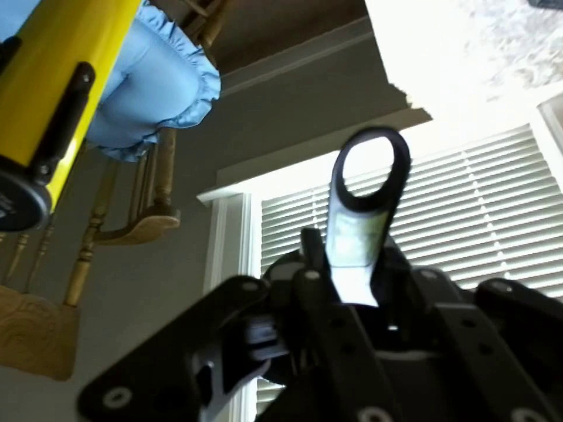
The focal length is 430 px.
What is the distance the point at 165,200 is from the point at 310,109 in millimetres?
481

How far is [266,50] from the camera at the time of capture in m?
1.307

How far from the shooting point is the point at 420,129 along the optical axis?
85.6cm

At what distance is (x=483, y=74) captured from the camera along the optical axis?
72.4 cm

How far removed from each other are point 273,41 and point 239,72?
140mm

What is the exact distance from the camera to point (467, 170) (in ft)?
2.783

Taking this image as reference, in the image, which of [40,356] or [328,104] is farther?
[328,104]

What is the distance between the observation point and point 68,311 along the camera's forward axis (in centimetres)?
95.9

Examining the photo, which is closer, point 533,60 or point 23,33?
point 23,33

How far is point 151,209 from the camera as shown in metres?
0.796

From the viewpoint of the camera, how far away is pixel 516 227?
75.1cm

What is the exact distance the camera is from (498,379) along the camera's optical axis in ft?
0.261

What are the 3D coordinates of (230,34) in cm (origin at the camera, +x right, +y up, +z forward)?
(-15.0, 51.8, 126.1)

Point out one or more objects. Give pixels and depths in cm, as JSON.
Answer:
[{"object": "handle", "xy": [358, 234], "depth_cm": 13.9}]

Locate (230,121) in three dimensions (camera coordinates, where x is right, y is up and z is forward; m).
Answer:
(-0.148, 0.259, 1.232)

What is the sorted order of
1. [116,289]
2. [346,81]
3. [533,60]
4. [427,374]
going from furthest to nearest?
[346,81] > [116,289] > [533,60] > [427,374]

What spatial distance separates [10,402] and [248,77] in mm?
1070

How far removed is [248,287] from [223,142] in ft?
3.597
